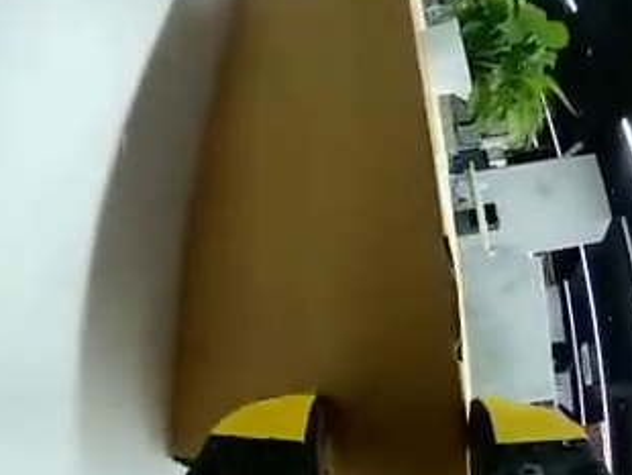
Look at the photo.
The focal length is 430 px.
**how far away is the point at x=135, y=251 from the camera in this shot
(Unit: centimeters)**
15.7 cm

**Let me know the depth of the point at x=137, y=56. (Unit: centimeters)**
16.4 cm

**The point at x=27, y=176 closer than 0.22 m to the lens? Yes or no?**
yes

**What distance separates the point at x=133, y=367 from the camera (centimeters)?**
14.5 cm

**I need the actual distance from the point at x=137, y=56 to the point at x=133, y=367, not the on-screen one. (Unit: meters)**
0.127 m

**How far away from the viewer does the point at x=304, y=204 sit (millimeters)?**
152 mm

